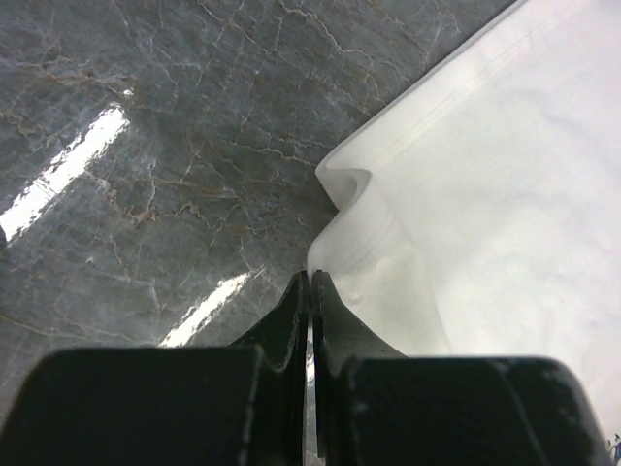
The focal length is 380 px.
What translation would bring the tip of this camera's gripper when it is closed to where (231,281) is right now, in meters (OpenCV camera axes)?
(-0.037, 0.003, 0.027)

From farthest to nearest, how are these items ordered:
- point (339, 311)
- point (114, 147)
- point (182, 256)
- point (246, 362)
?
point (182, 256)
point (114, 147)
point (339, 311)
point (246, 362)

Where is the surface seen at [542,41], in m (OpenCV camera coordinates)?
(0.118, -0.101, 0.196)

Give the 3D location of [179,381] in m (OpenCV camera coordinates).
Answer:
(-0.012, 0.013, 0.032)

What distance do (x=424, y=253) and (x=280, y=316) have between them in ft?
0.426

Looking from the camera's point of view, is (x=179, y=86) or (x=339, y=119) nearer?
(x=179, y=86)

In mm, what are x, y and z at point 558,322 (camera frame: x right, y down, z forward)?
(170, 62, 264)

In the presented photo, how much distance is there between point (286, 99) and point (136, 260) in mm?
93

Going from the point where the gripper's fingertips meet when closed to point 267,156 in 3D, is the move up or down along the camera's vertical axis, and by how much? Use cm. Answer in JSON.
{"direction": "up", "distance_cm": 5.3}

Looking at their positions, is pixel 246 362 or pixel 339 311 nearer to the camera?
pixel 246 362

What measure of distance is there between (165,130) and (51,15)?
5.0 centimetres

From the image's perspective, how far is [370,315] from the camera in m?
0.188

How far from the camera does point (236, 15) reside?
0.147 metres

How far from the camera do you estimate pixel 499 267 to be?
0.230 m

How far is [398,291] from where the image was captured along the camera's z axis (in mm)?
190

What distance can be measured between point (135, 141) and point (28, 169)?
38mm

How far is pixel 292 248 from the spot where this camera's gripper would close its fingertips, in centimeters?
3.6

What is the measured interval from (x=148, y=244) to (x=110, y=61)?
0.071m

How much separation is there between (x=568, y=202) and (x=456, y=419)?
0.253 m

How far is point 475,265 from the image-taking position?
0.223m

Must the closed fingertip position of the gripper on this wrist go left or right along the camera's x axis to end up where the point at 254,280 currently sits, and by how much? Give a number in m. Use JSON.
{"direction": "left", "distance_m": 0.027}

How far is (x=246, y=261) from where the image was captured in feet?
0.577

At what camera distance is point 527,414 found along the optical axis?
30mm

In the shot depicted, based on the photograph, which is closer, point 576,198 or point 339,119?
point 339,119

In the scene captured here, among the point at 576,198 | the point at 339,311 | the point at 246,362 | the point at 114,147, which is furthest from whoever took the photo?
the point at 576,198

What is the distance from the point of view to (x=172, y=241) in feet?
0.532

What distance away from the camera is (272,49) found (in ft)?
0.508
